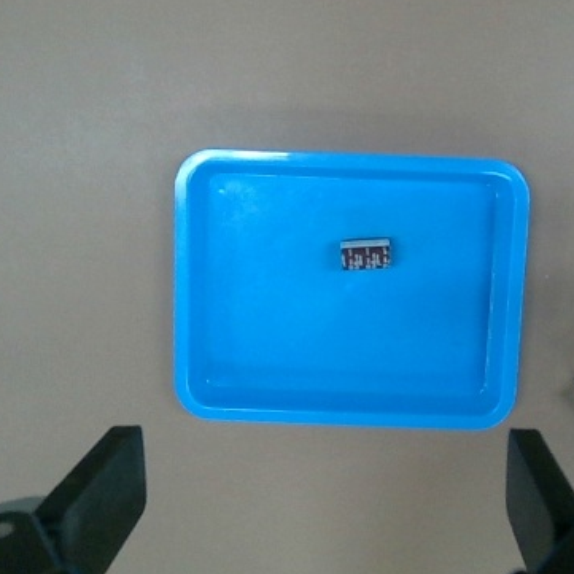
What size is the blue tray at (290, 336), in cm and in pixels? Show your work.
True size ≈ 33.5 cm
Opposite edges: (175, 283), (522, 295)
Apparent size = sqrt((522 - 175)^2 + (295 - 283)^2) = 347 px
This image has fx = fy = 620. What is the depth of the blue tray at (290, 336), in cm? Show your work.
Distance = focal length * true size / apparent size = 620 * 33.5 / 347 = 59.9 cm
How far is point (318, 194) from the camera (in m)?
0.605
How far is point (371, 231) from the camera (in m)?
0.611
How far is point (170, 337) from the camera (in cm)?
62.0
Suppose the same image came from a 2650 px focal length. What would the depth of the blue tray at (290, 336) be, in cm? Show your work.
Distance = focal length * true size / apparent size = 2650 * 33.5 / 347 = 255.8 cm
